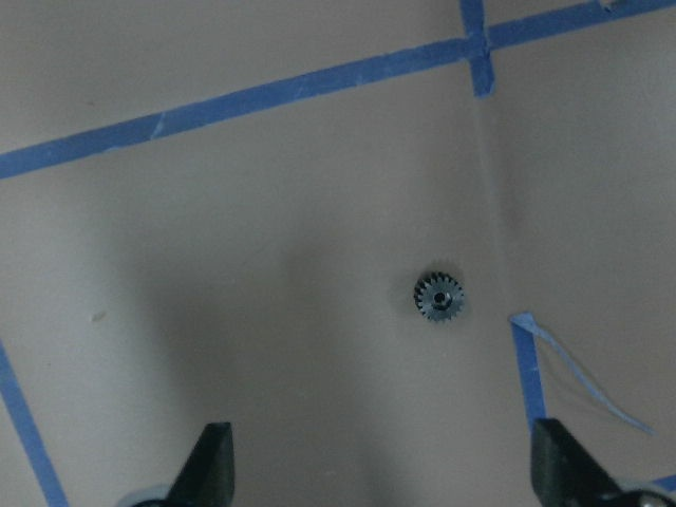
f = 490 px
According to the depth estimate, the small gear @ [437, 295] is 22.9 cm from the camera.
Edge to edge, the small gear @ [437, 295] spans 2.4 cm.
